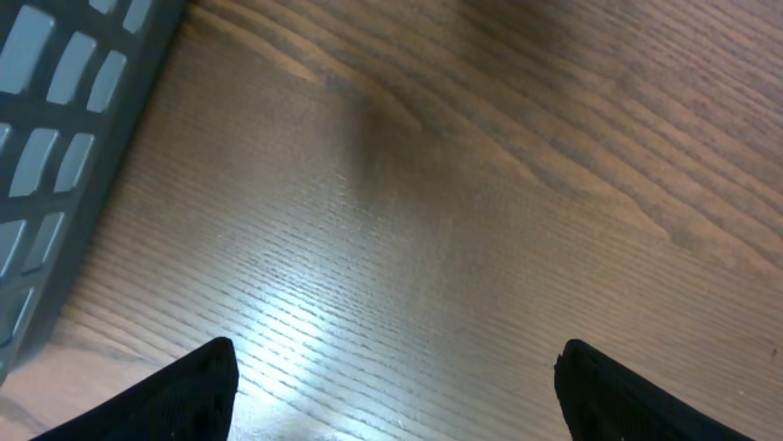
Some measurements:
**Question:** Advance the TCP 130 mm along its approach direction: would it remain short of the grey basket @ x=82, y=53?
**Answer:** No.

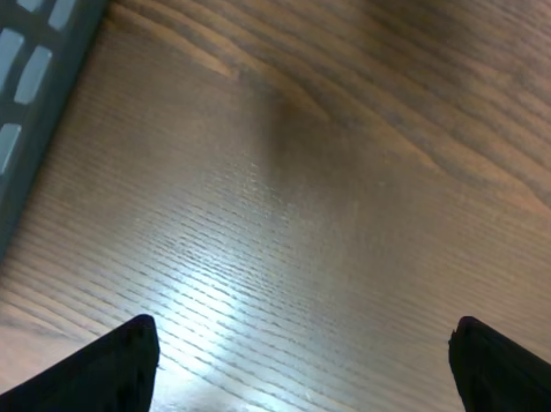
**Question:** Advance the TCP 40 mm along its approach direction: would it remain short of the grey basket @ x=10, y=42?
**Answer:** Yes.

